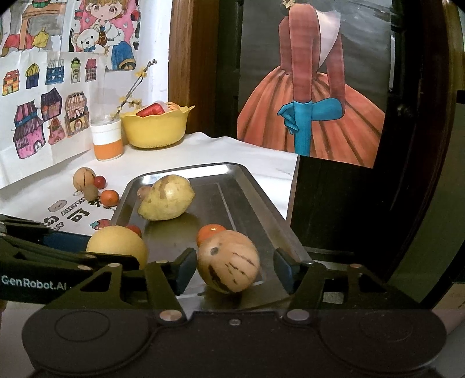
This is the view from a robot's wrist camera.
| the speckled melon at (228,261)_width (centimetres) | 4.0 |
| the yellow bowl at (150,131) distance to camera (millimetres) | 490 |
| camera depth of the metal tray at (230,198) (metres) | 0.316 |
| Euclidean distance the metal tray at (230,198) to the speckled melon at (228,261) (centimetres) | 19.4 |
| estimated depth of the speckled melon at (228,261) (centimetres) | 12.6 |
